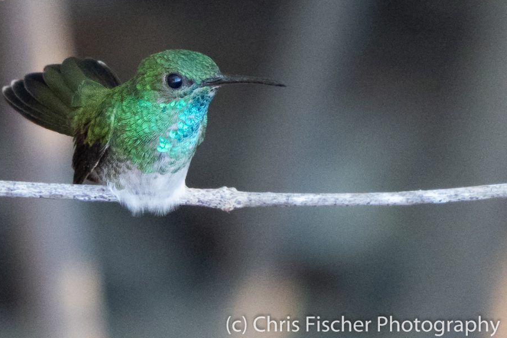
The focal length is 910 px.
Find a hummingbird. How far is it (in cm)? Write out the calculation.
Position in the image: (128, 121)
Opposite edges: (6, 100), (282, 84)
Size in the image = sqrt((282 - 6)^2 + (100 - 84)^2) = 276 px
Real size: about 6.6 cm
Depth = focal length * real size / size in the image = 910 * 6.6 / 276 = 21.8 cm
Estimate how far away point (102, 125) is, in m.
0.222
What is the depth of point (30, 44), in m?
0.285
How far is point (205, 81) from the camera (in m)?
0.176
